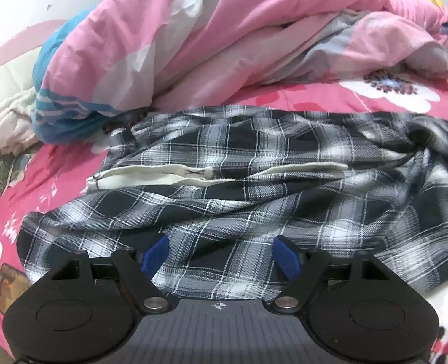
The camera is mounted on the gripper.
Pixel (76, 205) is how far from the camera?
176 millimetres

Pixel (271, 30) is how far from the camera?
325 millimetres

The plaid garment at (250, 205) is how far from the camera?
176 millimetres

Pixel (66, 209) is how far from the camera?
173 millimetres

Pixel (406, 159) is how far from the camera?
166 millimetres

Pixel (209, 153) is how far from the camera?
235 millimetres

